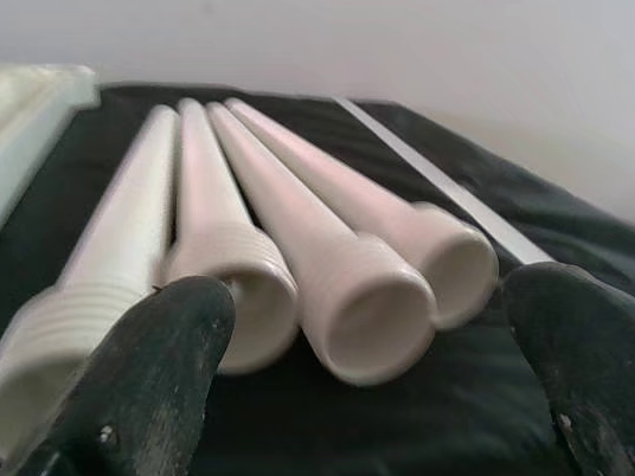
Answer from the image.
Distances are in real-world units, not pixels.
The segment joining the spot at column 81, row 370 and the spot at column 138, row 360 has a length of 0.8 cm.
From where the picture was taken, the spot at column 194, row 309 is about 8.2 cm away.
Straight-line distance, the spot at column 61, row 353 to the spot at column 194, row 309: 6.7 cm.
